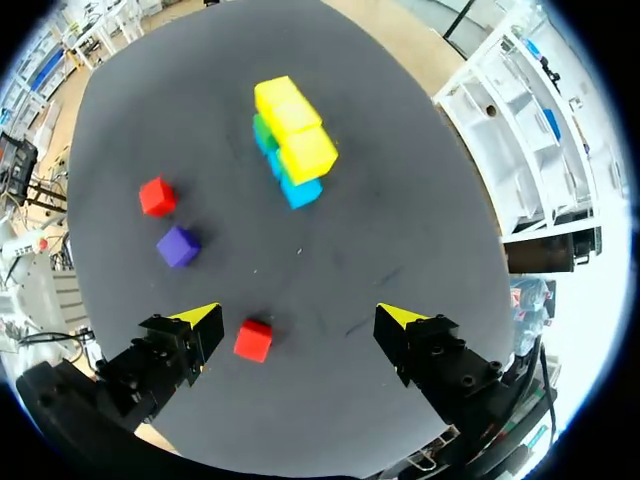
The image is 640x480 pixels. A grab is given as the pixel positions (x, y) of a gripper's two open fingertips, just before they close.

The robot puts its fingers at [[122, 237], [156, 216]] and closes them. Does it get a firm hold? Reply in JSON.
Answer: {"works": false, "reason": "finger_hits_object"}

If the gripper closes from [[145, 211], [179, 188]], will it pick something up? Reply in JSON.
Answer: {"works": true}

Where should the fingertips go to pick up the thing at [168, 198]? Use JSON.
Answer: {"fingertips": [[160, 232], [162, 172]]}

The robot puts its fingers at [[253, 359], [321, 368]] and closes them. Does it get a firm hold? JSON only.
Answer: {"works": false, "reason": "slips"}

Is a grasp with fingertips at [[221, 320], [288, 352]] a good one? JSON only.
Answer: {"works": true}

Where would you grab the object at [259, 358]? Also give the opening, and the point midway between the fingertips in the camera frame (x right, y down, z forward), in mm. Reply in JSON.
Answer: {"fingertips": [[231, 328], [279, 344]], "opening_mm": 52, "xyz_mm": [-52, 107, 194]}

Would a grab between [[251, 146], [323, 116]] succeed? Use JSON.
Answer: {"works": true}

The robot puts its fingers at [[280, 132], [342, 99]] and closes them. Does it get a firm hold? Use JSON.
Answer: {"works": false, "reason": "finger_hits_object"}

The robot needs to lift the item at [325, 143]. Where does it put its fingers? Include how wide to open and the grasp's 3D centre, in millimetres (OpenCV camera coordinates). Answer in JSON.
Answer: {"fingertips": [[255, 156], [321, 113]], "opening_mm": 77, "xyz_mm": [-15, -89, 172]}

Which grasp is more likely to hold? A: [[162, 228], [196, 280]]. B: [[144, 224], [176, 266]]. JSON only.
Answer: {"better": "A", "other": "finger_hits_object"}

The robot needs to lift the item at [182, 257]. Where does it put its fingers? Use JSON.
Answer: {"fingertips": [[168, 220], [202, 276]]}

